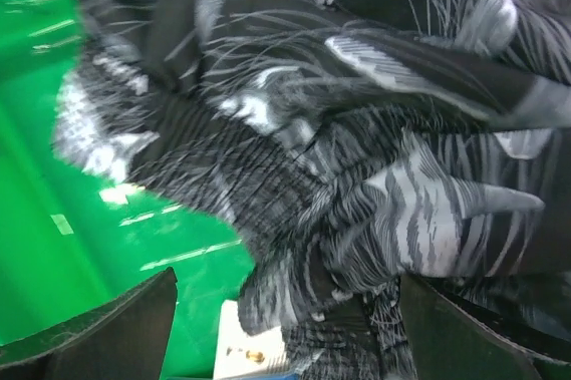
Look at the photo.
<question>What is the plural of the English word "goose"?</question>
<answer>The plural of "goose" is "geese".</answer>
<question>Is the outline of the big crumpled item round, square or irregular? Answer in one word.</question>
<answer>Irregular</answer>
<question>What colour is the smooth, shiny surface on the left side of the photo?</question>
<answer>Bright green</answer>
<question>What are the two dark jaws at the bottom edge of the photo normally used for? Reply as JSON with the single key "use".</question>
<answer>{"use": "gripping and holding objects"}</answer>
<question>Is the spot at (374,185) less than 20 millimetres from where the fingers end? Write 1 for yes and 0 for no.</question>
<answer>0</answer>
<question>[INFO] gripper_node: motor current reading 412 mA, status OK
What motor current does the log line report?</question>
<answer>The log line reports a motor current of 412 mA.</answer>
